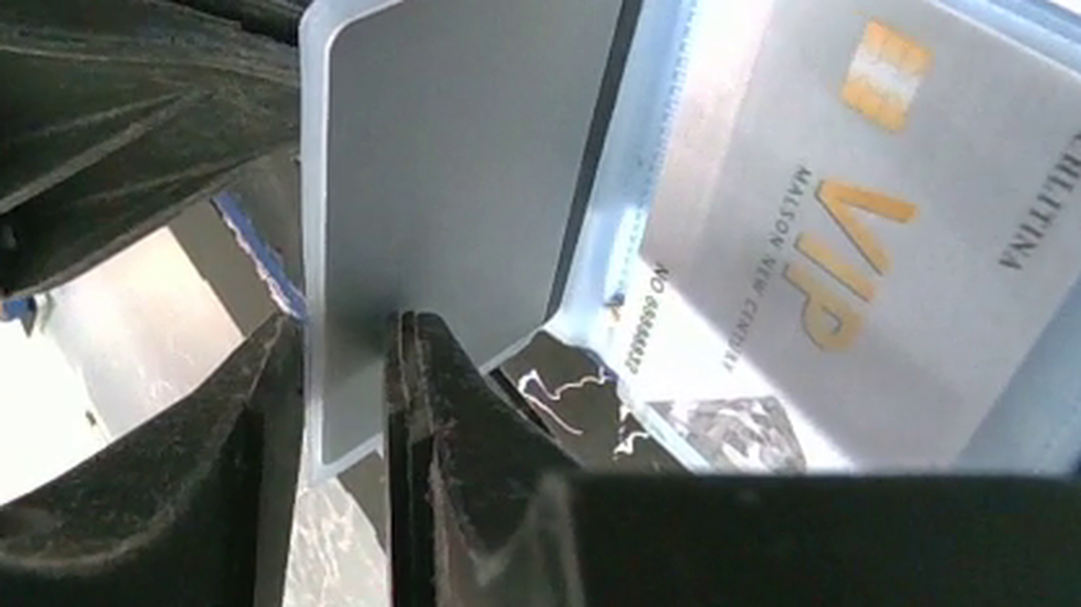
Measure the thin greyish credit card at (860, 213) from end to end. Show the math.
Physical size ≈ 5.3 cm
Edge pixels: (674, 119), (1056, 312)
Size in the image = sqrt((1056 - 674)^2 + (312 - 119)^2) = 428 px
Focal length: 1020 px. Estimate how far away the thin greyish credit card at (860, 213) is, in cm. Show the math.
Depth = focal length * physical size / size in the image = 1020 * 5.3 / 428 = 12.6 cm
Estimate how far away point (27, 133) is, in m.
0.171
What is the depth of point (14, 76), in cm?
16.0
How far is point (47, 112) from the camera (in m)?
0.169
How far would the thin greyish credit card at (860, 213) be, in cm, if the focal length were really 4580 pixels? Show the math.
Depth = focal length * physical size / size in the image = 4580 * 5.3 / 428 = 56.7 cm
